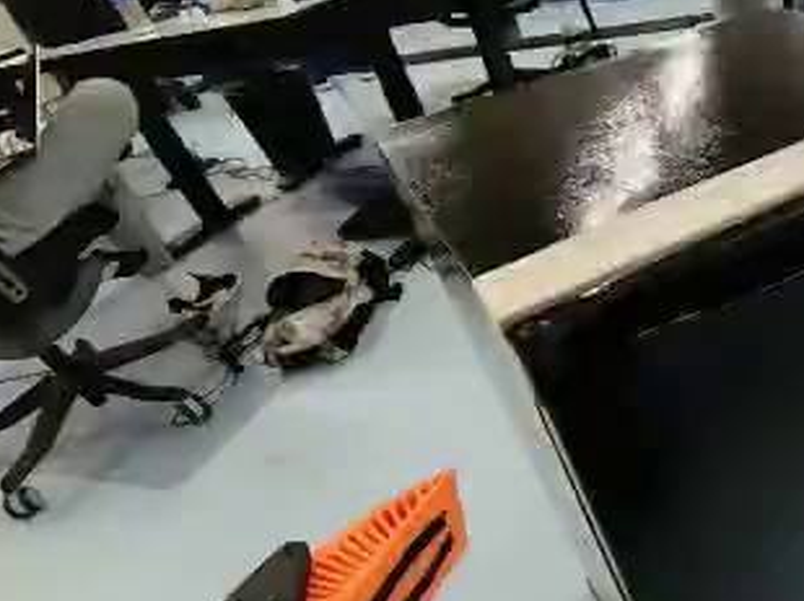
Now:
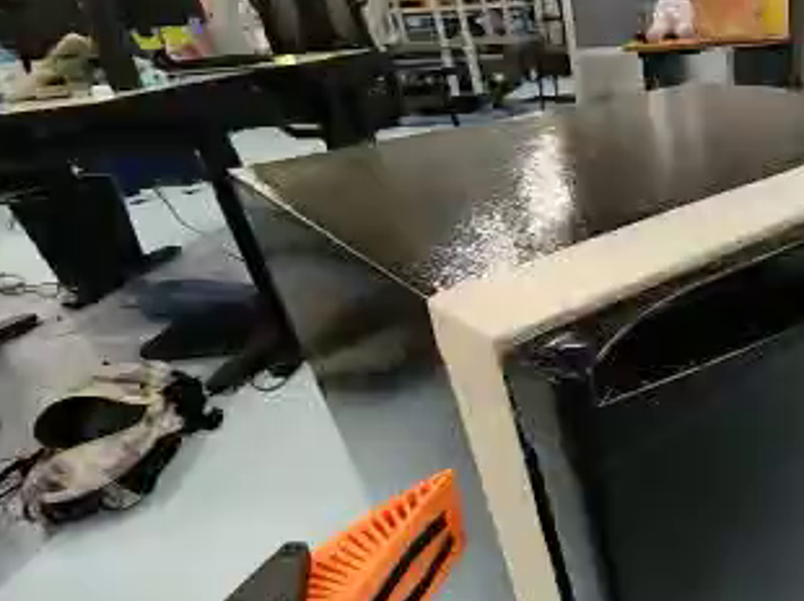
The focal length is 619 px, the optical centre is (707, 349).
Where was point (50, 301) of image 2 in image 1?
[267, 183]
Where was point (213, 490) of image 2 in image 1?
[396, 351]
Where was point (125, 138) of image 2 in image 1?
[309, 43]
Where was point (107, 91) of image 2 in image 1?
[290, 2]
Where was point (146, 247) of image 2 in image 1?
[336, 134]
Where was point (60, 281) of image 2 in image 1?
[273, 165]
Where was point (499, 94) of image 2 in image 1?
out of view
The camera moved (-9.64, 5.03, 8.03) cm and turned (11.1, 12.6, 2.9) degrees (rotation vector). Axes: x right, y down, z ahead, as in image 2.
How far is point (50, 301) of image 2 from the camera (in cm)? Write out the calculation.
Match in image 1: (267, 183)
Lens distortion: too large to triangulate
Estimated depth ~ 245.7 cm
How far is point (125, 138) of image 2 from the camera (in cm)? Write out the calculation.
Match in image 1: (309, 43)
Lens distortion: too large to triangulate
Estimated depth ~ 133.8 cm
